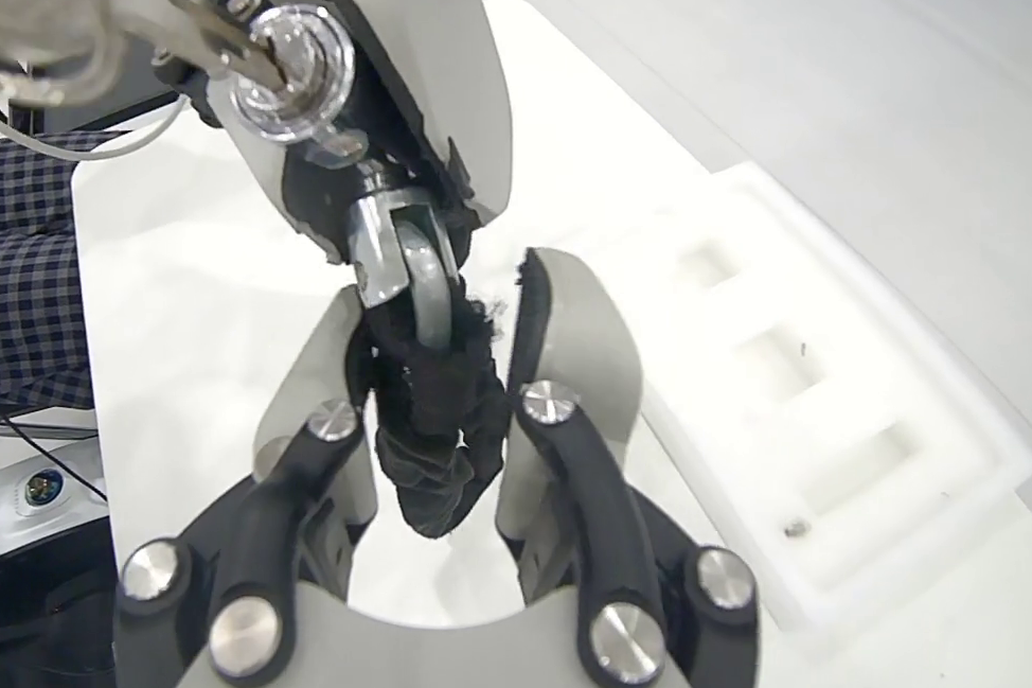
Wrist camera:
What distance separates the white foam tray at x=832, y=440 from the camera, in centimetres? 33.3 cm.
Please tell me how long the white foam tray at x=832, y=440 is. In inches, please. 12.7 in.
